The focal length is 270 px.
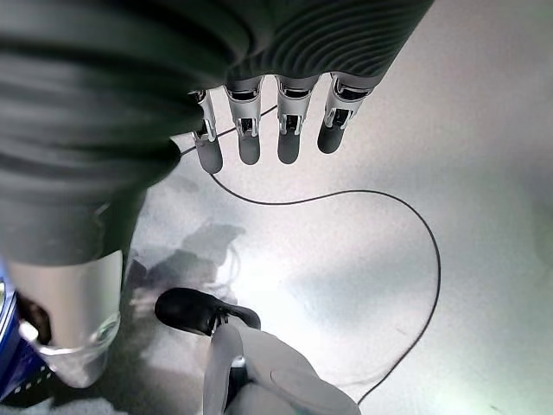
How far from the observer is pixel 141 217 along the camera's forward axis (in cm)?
56.0

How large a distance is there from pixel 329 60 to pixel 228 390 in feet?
0.669

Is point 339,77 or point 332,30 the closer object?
point 332,30

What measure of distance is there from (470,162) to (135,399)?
0.886 metres

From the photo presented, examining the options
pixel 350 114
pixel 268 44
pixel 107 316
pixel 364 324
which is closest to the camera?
pixel 268 44

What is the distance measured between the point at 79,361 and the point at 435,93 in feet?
2.814

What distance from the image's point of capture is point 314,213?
60.5 cm

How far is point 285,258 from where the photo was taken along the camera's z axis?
58.0 centimetres

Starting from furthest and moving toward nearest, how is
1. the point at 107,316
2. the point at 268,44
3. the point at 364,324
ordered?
the point at 364,324 → the point at 107,316 → the point at 268,44

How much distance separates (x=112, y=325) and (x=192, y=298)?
0.418 m

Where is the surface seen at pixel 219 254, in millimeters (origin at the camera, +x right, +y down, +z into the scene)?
(-91, 74, 569)

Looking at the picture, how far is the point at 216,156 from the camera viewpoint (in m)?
0.175

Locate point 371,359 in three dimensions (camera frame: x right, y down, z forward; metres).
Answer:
(0.221, 0.287, 0.561)

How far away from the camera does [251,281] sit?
1.851ft

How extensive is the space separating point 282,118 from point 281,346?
199 millimetres

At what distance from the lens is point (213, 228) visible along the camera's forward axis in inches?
22.78

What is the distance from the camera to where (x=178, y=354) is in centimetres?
52.6

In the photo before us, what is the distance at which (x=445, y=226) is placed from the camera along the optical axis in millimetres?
624

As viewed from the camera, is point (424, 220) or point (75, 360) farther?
point (424, 220)

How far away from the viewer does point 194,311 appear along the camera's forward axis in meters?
0.495

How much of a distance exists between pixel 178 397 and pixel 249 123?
0.550 m

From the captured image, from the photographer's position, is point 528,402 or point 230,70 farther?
point 528,402

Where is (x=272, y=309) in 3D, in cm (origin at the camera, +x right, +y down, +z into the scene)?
(1.9, 18.3, 55.6)
